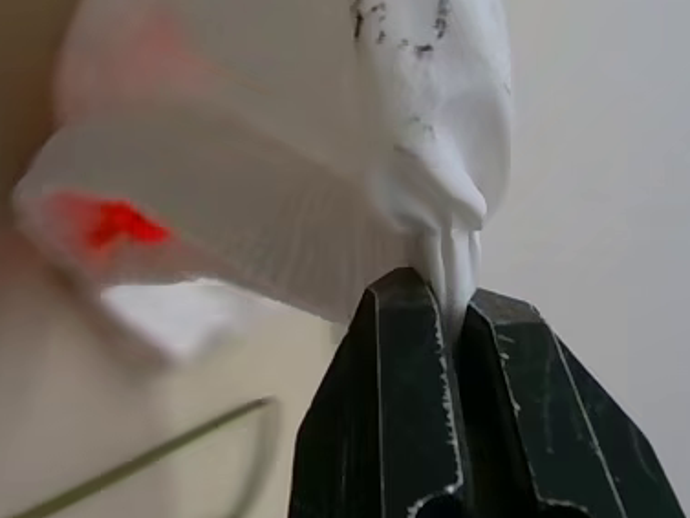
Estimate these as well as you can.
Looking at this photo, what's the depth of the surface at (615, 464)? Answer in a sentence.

The surface at (615, 464) has a depth from the camera of 0.061 m.

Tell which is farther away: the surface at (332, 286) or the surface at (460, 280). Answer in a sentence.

Of the surface at (332, 286) and the surface at (460, 280), the camera is farther from the surface at (332, 286).

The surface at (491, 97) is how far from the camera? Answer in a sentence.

The camera is separated from the surface at (491, 97) by 0.085 m.

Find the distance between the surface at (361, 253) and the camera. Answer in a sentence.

In camera coordinates, the surface at (361, 253) has a depth of 0.102 m.

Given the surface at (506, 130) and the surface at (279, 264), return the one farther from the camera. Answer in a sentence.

Of the surface at (506, 130) and the surface at (279, 264), the more distant from the viewpoint is the surface at (279, 264).

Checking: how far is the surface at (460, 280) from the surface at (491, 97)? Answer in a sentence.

A straight line from the surface at (460, 280) to the surface at (491, 97) would be 0.022 m long.

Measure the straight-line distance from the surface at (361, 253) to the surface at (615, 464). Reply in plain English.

Straight-line distance, the surface at (361, 253) to the surface at (615, 464): 0.050 m.

